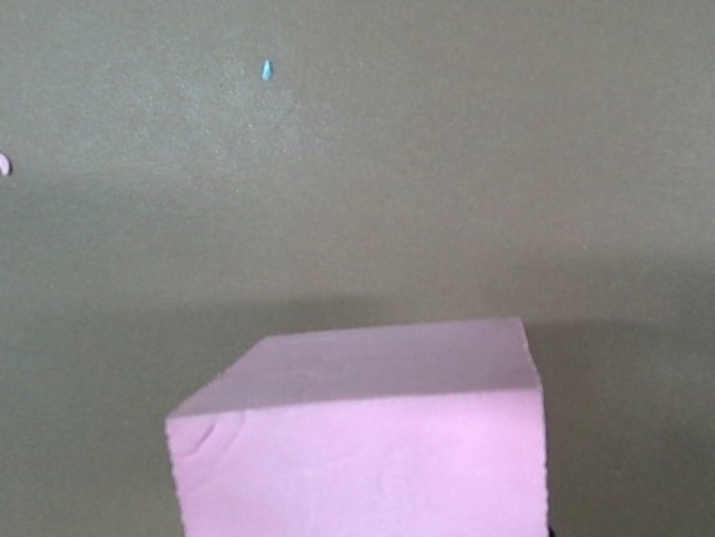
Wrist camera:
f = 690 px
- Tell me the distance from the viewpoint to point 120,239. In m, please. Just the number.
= 0.255
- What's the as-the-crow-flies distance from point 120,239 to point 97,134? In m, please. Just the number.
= 0.037
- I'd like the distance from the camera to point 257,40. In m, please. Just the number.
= 0.239
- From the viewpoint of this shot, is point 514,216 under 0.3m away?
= Yes
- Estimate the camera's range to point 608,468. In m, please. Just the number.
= 0.232
